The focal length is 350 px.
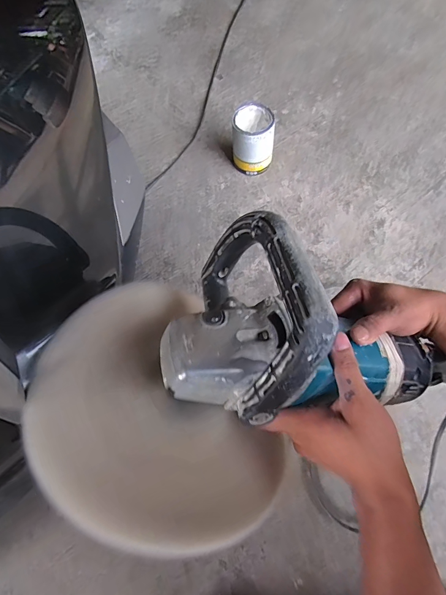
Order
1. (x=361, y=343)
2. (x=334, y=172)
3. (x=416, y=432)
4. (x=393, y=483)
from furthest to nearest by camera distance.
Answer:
(x=334, y=172) → (x=416, y=432) → (x=361, y=343) → (x=393, y=483)

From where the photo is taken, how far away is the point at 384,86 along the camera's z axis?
3.240 feet

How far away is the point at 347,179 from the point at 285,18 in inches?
25.78

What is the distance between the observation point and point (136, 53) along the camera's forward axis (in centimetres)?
110.6

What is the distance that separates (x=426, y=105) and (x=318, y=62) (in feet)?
1.097

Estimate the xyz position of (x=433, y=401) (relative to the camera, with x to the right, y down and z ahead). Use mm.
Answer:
(393, 194, 658)

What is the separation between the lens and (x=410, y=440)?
642 mm

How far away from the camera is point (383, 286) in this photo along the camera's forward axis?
14.92 inches

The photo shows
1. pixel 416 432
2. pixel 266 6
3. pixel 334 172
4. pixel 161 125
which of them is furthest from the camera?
pixel 266 6

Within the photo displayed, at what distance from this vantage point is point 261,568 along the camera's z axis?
572 mm

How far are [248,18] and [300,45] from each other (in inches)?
8.37

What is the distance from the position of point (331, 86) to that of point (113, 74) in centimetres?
65.4

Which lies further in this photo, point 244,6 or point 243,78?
point 244,6

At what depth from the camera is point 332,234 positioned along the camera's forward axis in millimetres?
818

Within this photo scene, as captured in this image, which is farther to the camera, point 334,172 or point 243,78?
point 243,78

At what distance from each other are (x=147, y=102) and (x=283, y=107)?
15.29 inches

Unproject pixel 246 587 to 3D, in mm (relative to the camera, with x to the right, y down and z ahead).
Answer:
(38, 463, 563)

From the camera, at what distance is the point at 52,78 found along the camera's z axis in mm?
525

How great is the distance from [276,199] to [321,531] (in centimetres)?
69.3

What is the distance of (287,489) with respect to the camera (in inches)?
24.41

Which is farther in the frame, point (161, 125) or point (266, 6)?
point (266, 6)

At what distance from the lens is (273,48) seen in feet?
3.541

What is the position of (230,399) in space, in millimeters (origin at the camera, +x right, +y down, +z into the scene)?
(6, 86, 296)
